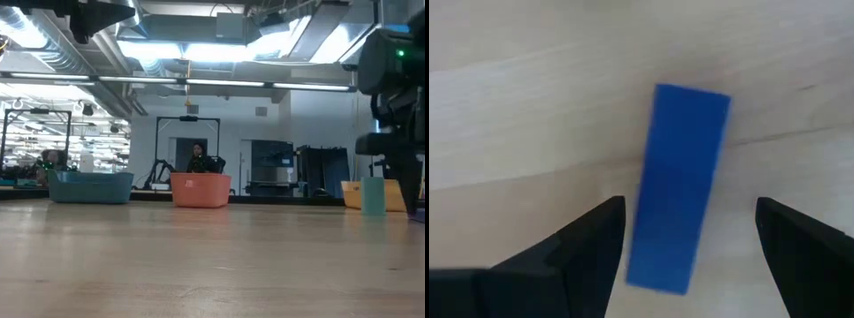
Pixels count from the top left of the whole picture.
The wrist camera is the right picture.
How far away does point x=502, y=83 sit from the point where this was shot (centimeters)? roughly 12.7 cm
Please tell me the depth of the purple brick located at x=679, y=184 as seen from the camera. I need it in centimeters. roughly 10.3 cm
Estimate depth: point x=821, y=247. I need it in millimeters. roughly 65 mm
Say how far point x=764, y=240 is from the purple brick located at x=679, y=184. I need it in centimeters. roughly 3.5 cm
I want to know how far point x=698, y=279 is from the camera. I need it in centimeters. roughly 12.9 cm
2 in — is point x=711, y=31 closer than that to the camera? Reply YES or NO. NO
